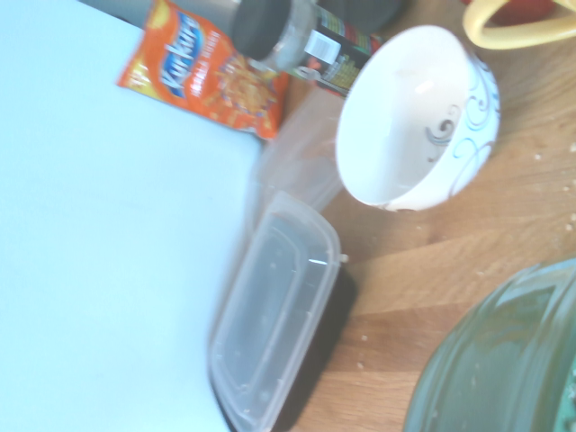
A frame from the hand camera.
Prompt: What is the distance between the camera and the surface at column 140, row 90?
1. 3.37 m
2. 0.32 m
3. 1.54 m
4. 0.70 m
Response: 4

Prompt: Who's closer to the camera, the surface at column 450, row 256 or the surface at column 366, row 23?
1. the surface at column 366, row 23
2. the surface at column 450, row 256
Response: 2

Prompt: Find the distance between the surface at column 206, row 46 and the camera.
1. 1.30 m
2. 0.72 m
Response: 2

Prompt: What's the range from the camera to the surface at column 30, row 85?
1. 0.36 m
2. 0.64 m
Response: 2

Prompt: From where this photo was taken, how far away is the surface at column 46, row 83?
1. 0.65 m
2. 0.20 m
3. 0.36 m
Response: 1

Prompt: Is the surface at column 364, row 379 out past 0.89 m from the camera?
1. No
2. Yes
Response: 1

